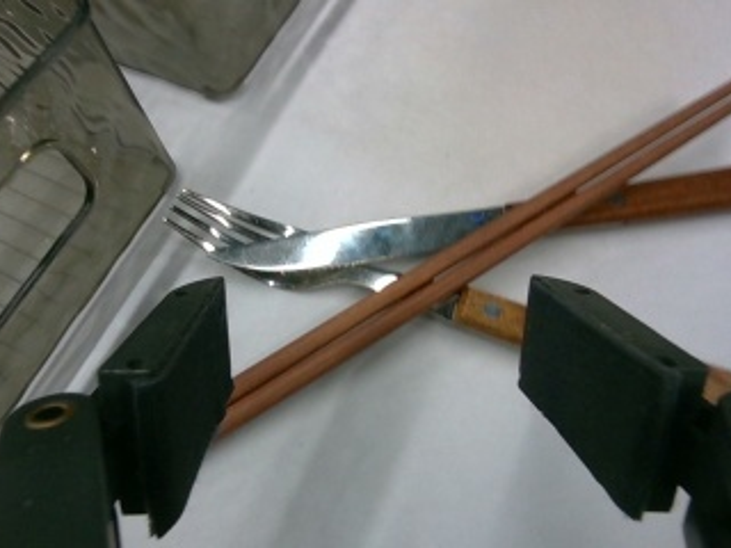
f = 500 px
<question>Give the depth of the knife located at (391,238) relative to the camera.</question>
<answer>The depth is 0.177 m.</answer>
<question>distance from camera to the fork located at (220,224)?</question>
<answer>I'd say 0.183 m.</answer>
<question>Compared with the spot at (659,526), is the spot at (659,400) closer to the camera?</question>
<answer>yep</answer>
